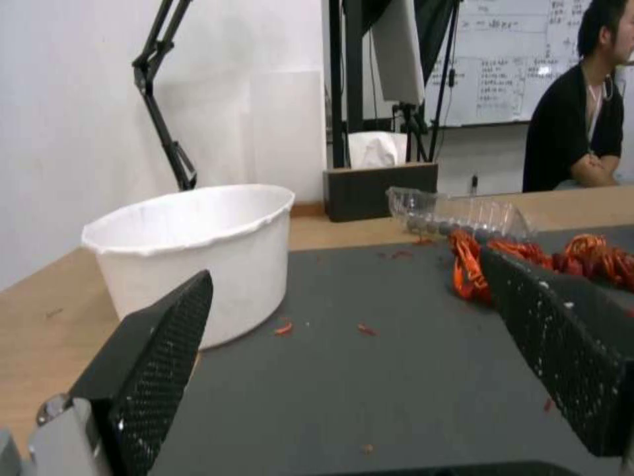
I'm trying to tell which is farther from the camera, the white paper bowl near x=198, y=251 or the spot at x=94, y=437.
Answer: The white paper bowl near x=198, y=251
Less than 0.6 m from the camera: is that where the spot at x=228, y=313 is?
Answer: Yes
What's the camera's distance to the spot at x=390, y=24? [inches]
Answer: 50.5 in
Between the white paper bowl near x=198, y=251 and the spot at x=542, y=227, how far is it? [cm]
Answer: 58.6 cm
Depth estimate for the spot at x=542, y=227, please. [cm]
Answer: 56.9 cm
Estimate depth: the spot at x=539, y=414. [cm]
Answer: 22.8 cm
